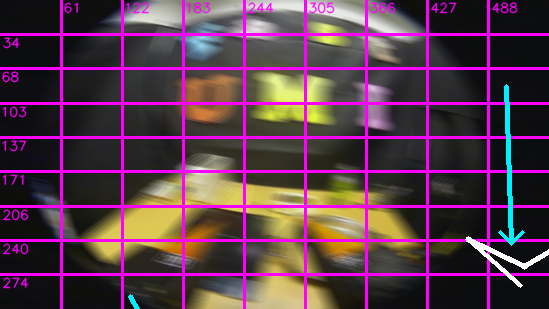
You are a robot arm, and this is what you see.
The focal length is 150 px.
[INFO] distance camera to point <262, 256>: 27.2 cm
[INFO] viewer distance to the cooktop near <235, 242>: 30.5 cm
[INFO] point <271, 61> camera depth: 63.9 cm
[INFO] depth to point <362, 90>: 64.3 cm
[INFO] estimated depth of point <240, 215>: 42.1 cm
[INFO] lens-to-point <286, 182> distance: 77.1 cm
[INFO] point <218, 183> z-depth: 58.3 cm
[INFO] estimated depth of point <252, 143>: 73.7 cm
